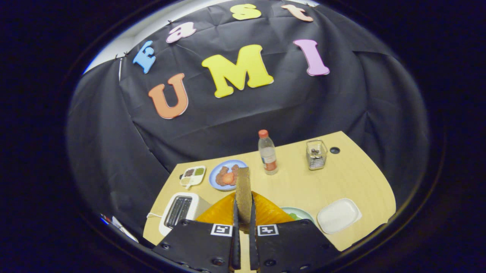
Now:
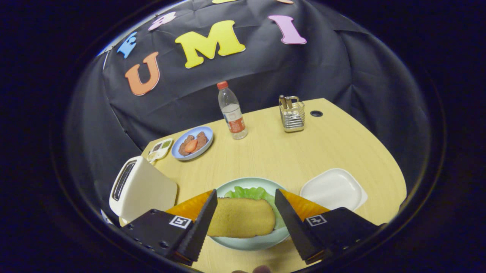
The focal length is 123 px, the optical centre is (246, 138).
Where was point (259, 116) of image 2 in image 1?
[287, 153]
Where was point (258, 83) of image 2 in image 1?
[285, 116]
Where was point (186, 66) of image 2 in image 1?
[216, 95]
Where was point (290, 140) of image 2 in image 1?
[313, 177]
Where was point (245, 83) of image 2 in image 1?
[273, 117]
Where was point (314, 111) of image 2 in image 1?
[333, 147]
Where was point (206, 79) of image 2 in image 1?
[236, 111]
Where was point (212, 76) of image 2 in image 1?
[242, 108]
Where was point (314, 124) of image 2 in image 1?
[332, 161]
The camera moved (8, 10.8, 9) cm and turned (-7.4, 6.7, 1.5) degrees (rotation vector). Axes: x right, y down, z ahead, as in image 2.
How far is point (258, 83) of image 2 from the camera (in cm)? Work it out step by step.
In image 1: (285, 116)
Lens distortion: too large to triangulate
Estimated depth ~ 61.9 cm
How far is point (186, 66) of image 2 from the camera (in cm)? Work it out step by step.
In image 1: (216, 95)
Lens distortion: too large to triangulate
Estimated depth ~ 51.1 cm
